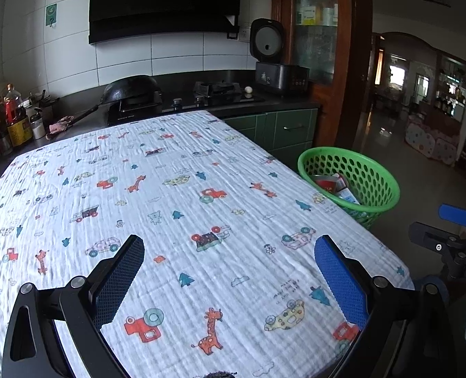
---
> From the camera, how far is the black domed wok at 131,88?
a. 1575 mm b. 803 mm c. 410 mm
b
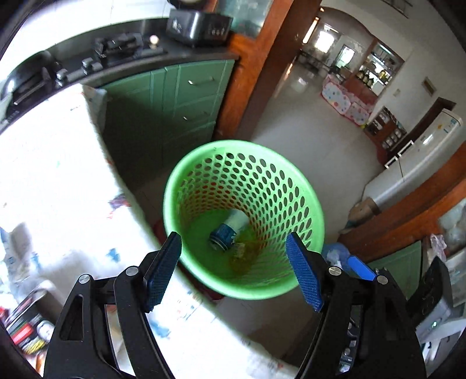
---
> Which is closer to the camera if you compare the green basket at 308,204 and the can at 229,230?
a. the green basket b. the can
a
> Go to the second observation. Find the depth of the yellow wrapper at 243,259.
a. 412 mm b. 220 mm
a
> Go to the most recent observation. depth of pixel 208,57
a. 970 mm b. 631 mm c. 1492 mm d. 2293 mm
b
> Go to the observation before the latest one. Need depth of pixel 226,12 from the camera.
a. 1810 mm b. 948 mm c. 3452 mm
b
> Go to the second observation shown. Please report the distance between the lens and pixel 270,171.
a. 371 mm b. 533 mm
a
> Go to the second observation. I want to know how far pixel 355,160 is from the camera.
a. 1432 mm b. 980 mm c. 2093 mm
c
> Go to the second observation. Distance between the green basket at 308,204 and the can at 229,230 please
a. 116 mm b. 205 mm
b
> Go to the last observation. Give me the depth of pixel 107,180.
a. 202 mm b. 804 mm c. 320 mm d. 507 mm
a
